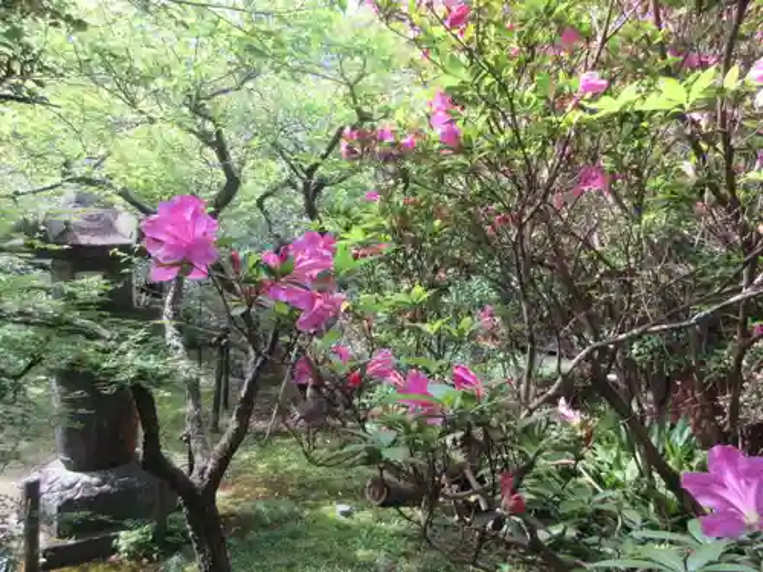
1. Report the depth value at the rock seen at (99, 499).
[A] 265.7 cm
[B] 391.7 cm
B
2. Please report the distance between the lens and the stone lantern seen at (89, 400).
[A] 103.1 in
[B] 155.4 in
B
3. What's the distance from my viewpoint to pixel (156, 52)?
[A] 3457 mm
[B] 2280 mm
A
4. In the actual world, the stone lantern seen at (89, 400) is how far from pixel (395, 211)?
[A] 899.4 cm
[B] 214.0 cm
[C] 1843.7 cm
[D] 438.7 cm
B
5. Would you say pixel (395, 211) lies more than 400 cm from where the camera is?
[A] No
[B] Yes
A
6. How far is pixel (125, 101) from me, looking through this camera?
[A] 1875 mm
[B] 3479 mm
B
